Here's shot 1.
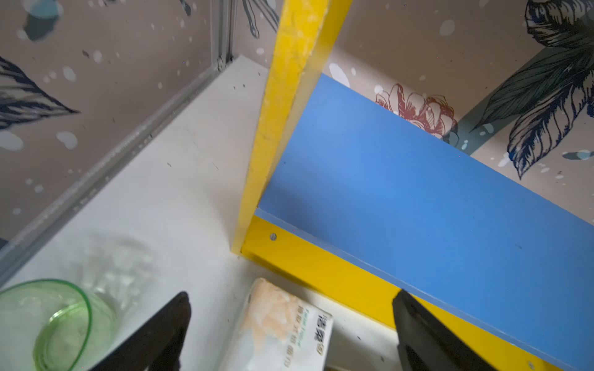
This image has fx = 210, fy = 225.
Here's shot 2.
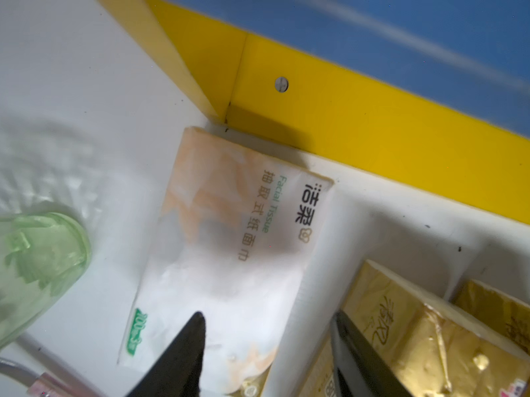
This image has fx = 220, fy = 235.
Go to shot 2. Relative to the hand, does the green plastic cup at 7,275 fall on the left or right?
Left
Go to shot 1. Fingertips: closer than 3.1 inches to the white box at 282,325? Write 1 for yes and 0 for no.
0
